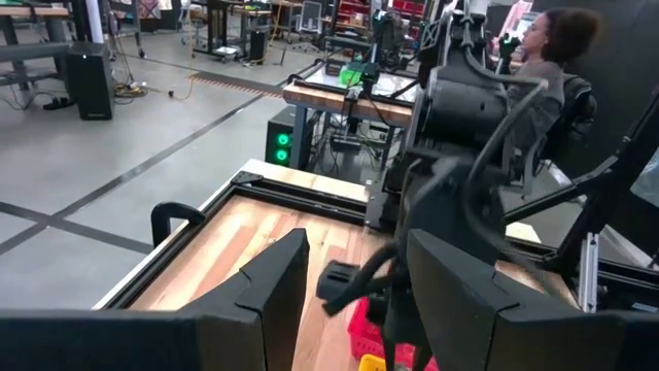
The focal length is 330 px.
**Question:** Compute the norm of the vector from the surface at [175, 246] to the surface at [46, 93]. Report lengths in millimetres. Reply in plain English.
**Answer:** distance from the surface at [175, 246] to the surface at [46, 93] is roughly 3813 mm

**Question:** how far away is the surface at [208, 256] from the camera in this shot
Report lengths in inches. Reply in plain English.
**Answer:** The surface at [208, 256] has a depth from the camera of 23.1 in.

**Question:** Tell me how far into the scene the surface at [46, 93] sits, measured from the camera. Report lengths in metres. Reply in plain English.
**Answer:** The surface at [46, 93] lies at roughly 3.238 m from the camera.

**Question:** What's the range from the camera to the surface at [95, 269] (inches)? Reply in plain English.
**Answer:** The camera sees the surface at [95, 269] at a depth of 63.4 in.

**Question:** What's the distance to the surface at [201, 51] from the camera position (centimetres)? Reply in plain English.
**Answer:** The camera sees the surface at [201, 51] at a depth of 593.7 cm.

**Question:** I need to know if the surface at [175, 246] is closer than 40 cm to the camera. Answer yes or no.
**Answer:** no

